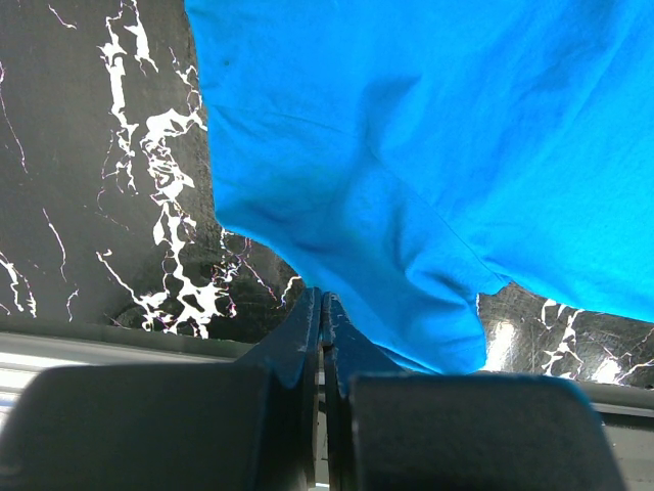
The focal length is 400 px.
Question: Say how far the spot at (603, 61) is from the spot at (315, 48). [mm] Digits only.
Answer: 128

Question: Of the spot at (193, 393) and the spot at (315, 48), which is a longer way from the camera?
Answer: spot at (315, 48)

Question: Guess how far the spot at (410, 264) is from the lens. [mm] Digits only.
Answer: 224

